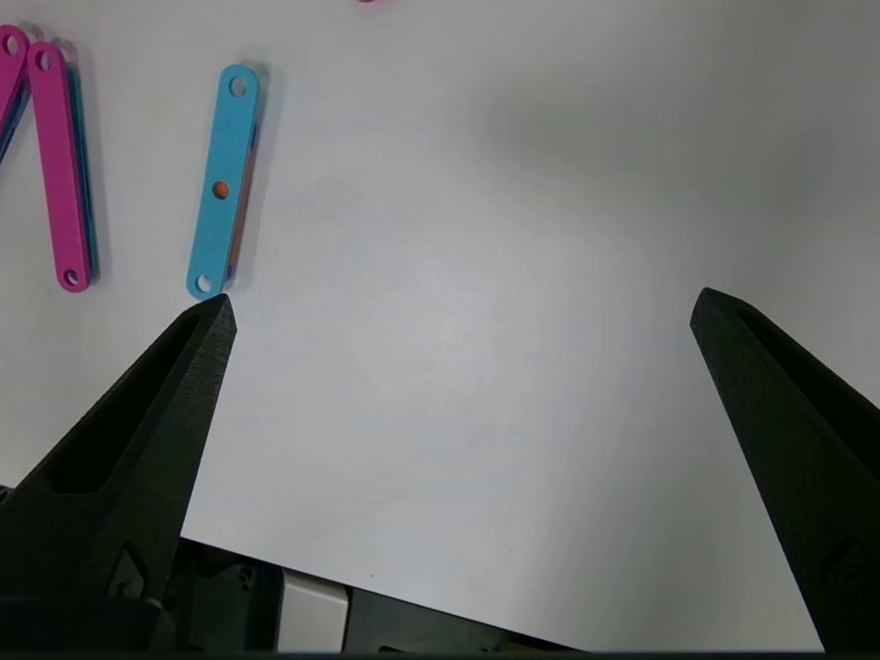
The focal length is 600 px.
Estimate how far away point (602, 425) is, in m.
0.305
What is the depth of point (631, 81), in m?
0.262
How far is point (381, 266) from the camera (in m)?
0.307
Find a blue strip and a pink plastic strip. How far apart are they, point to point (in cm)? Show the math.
Blue strip: at (236, 113), depth ~ 28.8 cm
Pink plastic strip: at (44, 60), depth ~ 30.7 cm
Offset across the image ~ 11.1 cm
Depth offset = 30.7 - 28.8 = 1.9 cm
Straight-line distance = sqrt(offset across the image**2 + depth offset**2) = sqrt(11.1**2 + 1.9**2) = 11.3 cm
